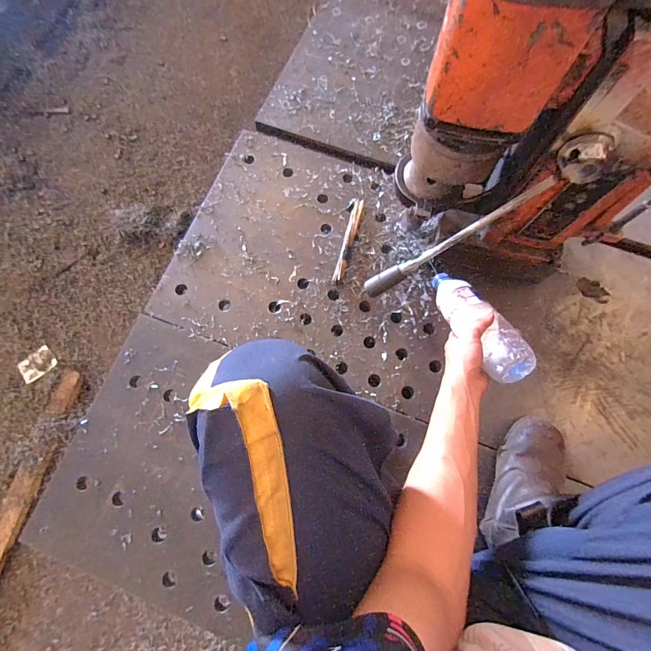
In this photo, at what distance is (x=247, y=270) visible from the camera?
771 millimetres

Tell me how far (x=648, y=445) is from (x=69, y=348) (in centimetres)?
179.5

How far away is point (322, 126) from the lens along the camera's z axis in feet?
2.812

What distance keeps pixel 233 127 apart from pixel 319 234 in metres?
1.281

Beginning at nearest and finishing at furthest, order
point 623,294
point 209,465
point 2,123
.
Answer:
point 209,465 < point 623,294 < point 2,123

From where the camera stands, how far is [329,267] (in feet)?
2.539

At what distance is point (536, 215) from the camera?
1.964ft

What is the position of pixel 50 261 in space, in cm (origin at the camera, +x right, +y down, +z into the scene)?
(-115.9, -27.0, 153.2)

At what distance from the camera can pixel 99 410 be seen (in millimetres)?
695

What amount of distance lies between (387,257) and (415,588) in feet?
1.984

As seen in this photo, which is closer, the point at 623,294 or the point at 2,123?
the point at 623,294

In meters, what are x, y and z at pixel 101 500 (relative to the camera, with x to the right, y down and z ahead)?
(-0.404, 0.315, 0.656)

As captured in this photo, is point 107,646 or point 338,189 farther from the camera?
point 107,646

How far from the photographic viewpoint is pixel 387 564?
1.092ft

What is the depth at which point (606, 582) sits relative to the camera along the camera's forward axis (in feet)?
1.111

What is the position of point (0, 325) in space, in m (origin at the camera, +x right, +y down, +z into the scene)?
(-1.290, -0.001, 1.445)

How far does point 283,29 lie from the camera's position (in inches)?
70.65

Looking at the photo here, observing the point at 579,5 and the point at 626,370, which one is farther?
the point at 626,370

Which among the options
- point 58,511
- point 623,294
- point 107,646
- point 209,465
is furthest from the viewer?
point 107,646

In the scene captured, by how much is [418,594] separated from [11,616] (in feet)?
5.250

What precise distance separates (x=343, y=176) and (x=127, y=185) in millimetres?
1245

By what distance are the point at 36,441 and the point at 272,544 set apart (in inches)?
58.75

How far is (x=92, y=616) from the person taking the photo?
3.965 ft
